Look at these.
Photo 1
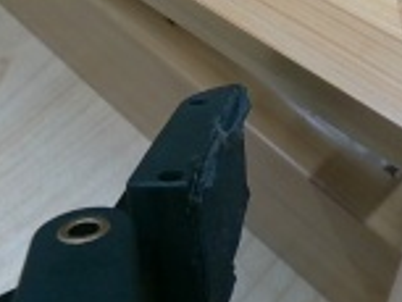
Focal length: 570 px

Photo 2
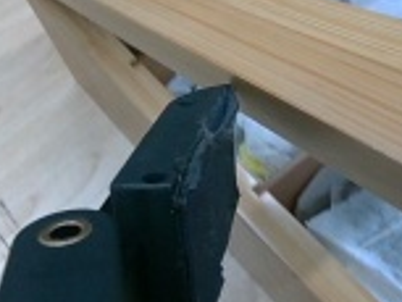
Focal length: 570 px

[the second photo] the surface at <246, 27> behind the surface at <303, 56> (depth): 22 millimetres.
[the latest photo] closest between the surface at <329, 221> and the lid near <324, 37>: The lid near <324, 37>.
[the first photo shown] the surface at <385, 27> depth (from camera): 87 millimetres.
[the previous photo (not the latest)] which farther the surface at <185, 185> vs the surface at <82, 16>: The surface at <82, 16>.
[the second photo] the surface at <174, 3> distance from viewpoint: 162 millimetres.
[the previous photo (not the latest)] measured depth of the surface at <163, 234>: 80 millimetres.
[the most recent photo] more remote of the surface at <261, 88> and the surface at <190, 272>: The surface at <261, 88>.
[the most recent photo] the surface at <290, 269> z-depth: 164 millimetres.
